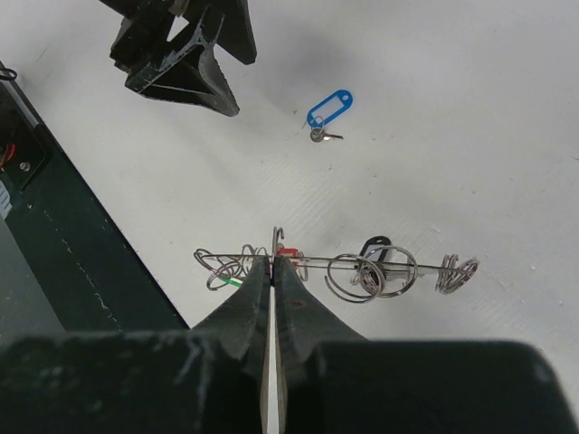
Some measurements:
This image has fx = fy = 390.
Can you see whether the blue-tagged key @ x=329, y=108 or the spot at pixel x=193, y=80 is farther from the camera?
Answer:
The blue-tagged key @ x=329, y=108
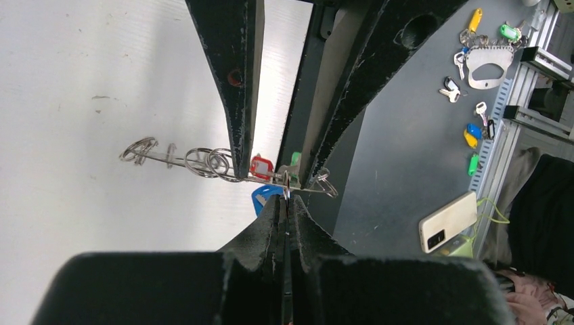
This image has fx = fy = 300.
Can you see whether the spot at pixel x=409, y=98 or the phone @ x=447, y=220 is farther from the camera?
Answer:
The phone @ x=447, y=220
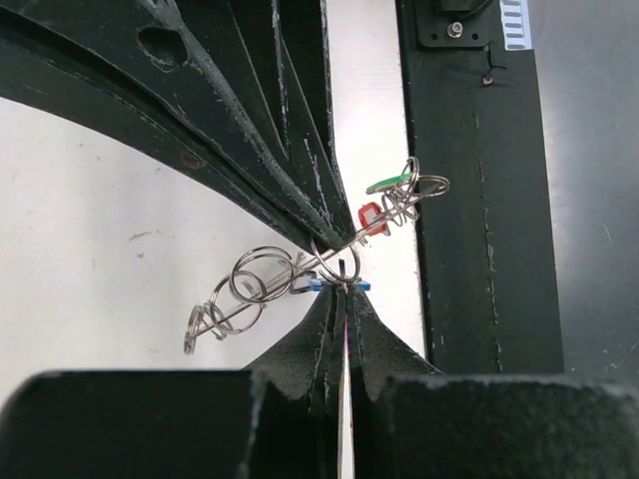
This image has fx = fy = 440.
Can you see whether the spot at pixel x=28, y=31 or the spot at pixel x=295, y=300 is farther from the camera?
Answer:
The spot at pixel x=295, y=300
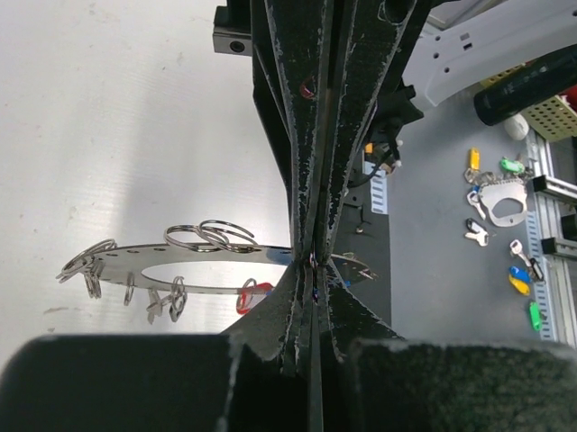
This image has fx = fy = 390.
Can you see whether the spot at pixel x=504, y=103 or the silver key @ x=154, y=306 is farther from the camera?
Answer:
The spot at pixel x=504, y=103
